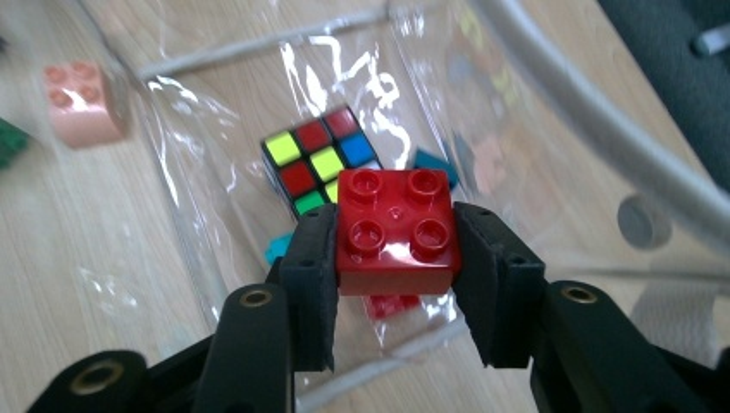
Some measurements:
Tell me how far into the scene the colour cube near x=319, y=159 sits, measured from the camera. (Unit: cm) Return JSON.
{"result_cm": 20.6}
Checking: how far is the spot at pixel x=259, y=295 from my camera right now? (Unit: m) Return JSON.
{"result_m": 0.065}
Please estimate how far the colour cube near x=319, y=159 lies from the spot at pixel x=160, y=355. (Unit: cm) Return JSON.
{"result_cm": 15.2}
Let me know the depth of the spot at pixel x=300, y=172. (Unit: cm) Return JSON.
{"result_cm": 20.2}
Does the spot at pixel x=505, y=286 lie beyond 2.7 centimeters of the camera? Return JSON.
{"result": true}
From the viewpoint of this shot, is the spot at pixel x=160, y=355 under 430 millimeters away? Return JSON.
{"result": true}
